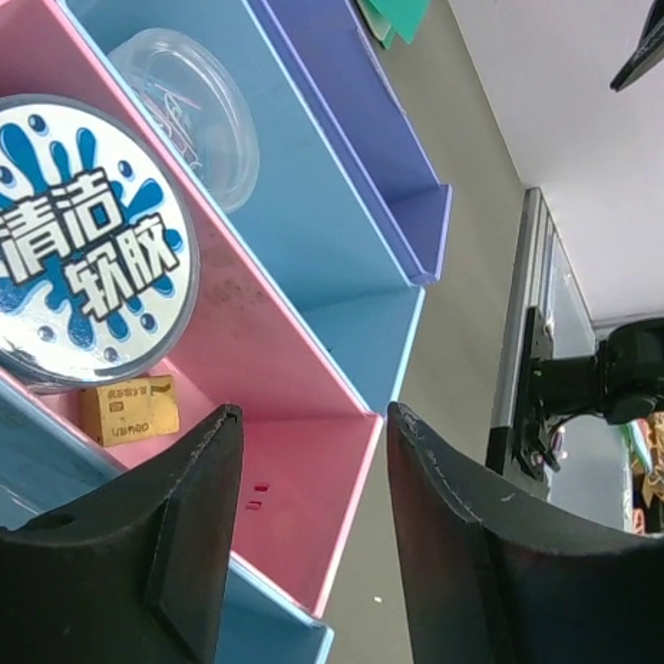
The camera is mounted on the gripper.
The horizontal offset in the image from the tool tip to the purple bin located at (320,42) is 0.3 centimetres right.
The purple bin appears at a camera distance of 25.8 centimetres.
